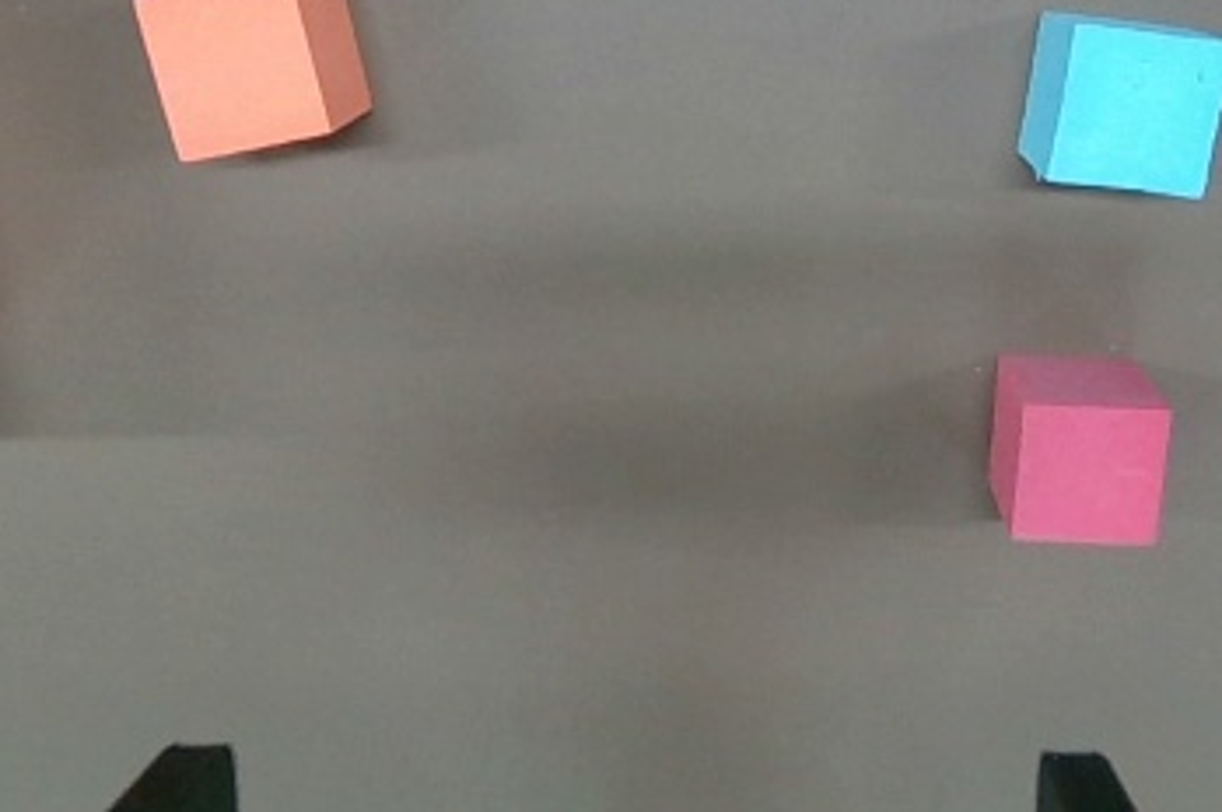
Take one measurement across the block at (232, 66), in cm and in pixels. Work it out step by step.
True size ≈ 7.4 cm
Endpoints: (159, 82), (354, 40)
Size in pixels = sqrt((354 - 159)^2 + (82 - 40)^2) = 199 px
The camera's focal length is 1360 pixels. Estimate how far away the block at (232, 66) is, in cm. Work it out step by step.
Depth = focal length * true size / size in pixels = 1360 * 7.4 / 199 = 50.6 cm
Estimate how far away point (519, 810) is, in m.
0.648
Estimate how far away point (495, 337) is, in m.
0.584
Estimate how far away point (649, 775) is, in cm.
64.1
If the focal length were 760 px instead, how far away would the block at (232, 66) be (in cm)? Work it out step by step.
Depth = focal length * true size / size in pixels = 760 * 7.4 / 199 = 28.3 cm
